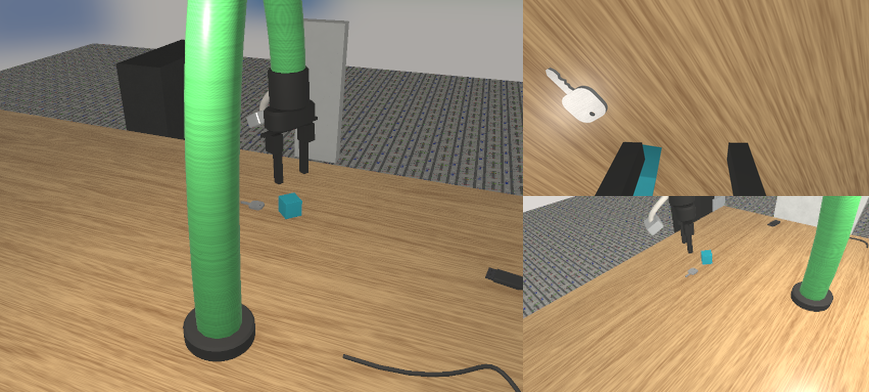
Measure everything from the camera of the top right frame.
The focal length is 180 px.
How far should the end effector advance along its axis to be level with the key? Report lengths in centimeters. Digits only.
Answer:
3.3
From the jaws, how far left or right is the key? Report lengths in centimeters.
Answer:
left by 7.7
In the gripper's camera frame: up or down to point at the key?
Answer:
up
